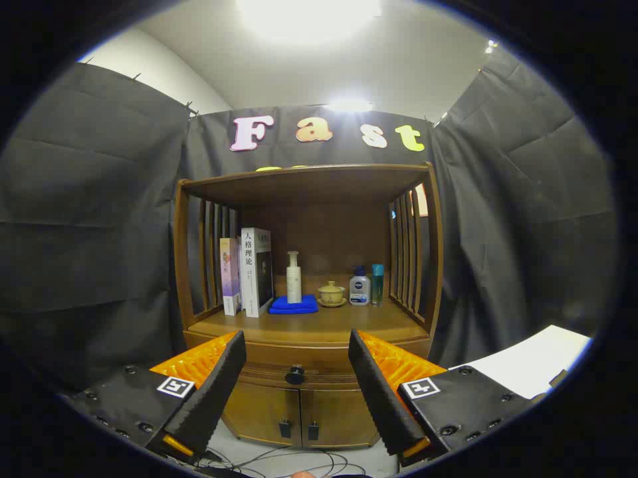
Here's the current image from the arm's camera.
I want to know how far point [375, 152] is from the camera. 131.5cm
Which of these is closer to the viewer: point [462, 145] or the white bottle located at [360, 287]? The white bottle located at [360, 287]
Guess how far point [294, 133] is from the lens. 129.0cm
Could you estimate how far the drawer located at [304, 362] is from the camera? 36.4cm
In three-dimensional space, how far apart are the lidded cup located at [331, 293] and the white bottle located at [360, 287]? 8.9cm
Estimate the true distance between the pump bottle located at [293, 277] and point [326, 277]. 14.3cm
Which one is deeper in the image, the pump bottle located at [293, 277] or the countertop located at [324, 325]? The pump bottle
